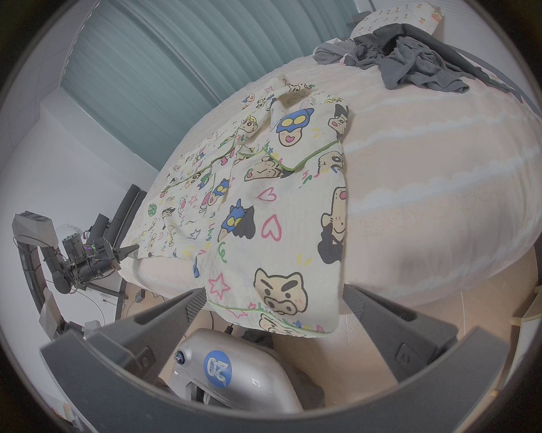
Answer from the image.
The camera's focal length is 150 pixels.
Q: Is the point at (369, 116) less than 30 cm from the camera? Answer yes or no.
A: yes
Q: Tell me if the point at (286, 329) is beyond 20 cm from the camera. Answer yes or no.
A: no
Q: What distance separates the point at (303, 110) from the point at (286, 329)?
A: 23.1 cm
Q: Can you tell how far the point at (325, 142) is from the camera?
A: 13.8 cm
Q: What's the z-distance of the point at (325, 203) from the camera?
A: 11.6 cm
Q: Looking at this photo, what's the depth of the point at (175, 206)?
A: 30.7 cm
